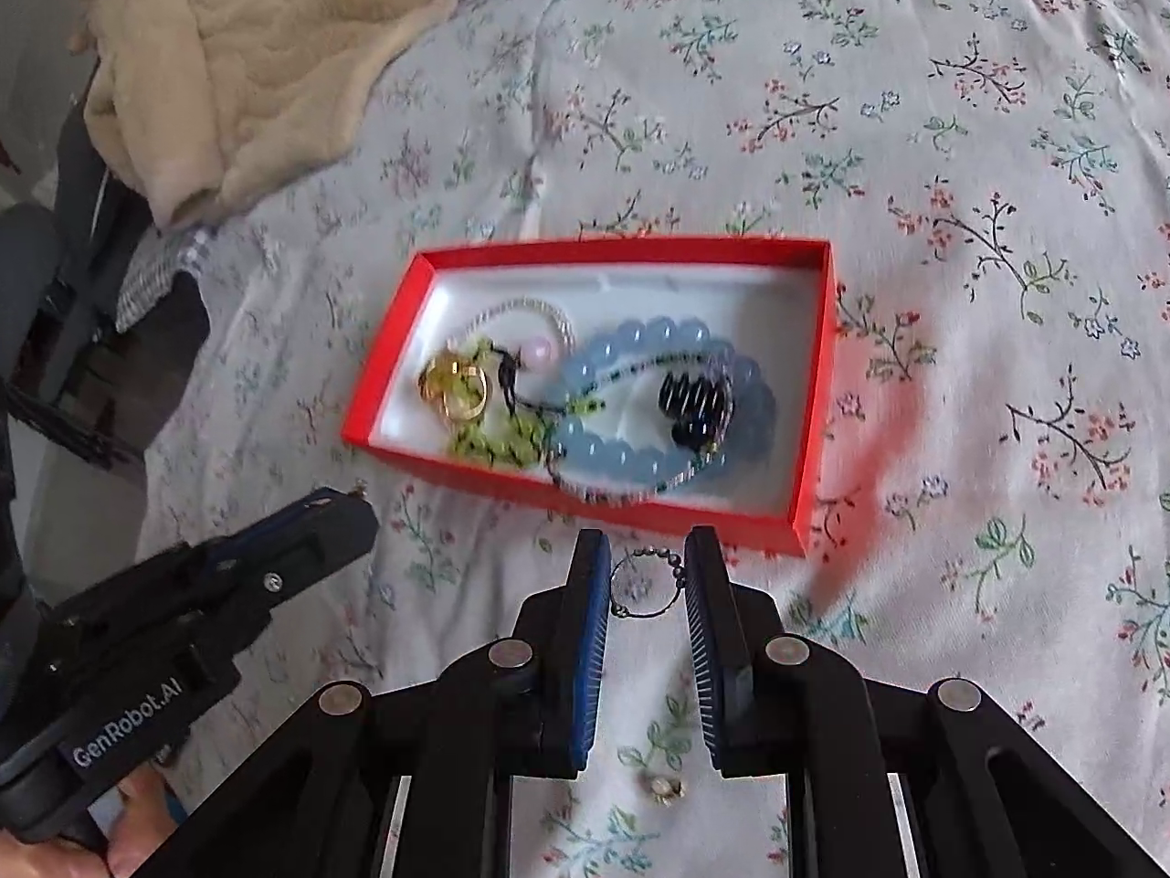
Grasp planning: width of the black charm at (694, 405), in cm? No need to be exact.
Approximately 2 cm.

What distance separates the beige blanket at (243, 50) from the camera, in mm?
Approximately 463 mm.

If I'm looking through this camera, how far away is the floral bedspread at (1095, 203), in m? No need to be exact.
Approximately 0.18 m.

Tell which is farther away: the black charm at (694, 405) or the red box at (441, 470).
The red box.

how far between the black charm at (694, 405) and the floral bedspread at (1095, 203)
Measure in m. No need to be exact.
Approximately 0.21 m.

